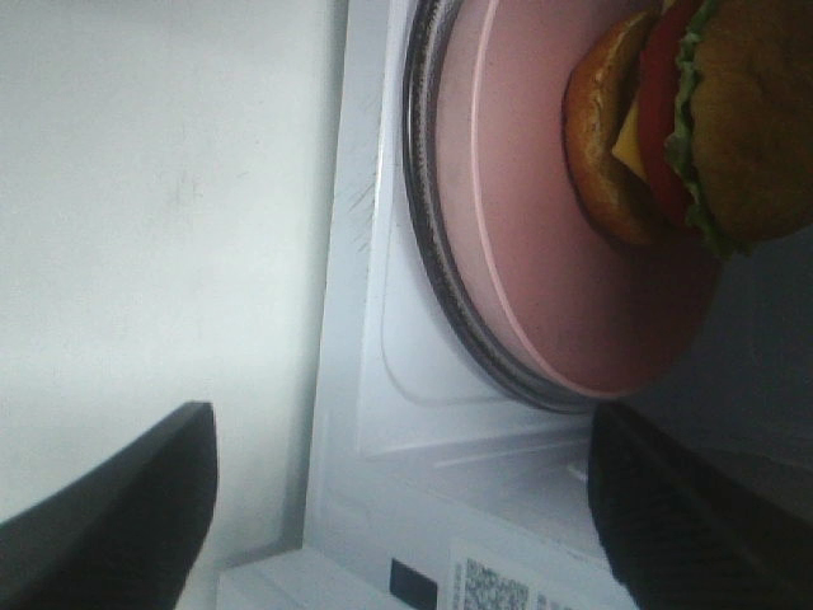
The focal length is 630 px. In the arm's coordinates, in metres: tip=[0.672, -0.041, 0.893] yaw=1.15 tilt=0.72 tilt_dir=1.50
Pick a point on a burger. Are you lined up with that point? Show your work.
Burger: pixel (673, 126)
Spot straight below the gripper: (144, 321)
Error right in the image ~ 0.161 m
Error up in the image ~ 0.073 m
Image right, in the arm's axes = (cos(yaw), sin(yaw)) = (cos(1.15), sin(1.15)) = (0.408, 0.913)
Image up, in the arm's axes = (-sin(yaw), cos(yaw)) = (-0.913, 0.408)
Move = error right * image right + error up * image up = 0.161 * (0.408, 0.913) + 0.073 * (-0.913, 0.408) = (-0.001, 0.177) m
Target = tip + move = (0.672, -0.041) + (-0.001, 0.177) = (0.671, 0.136) m
Distance to move = sqrt((-0.001)**2 + 0.177**2) = 0.177 m
Lined up (within 0.02 m)? 0.177 >= 0.02, so no
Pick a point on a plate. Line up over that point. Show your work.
Plate: pixel (559, 267)
Spot straight below the gripper: (144, 321)
Error right in the image ~ 0.156 m
Error up in the image ~ 0.015 m
Image right, in the arm's axes = (cos(yaw), sin(yaw)) = (cos(1.15), sin(1.15)) = (0.408, 0.913)
Image up, in the arm's axes = (-sin(yaw), cos(yaw)) = (-0.913, 0.408)
Move = error right * image right + error up * image up = 0.156 * (0.408, 0.913) + 0.015 * (-0.913, 0.408) = (0.050, 0.149) m
Target = tip + move = (0.672, -0.041) + (0.050, 0.149) = (0.722, 0.108) m
Distance to move = sqrt(0.050**2 + 0.149**2) = 0.157 m
Lined up before moving (within 0.02 m)? 0.157 >= 0.02, so no
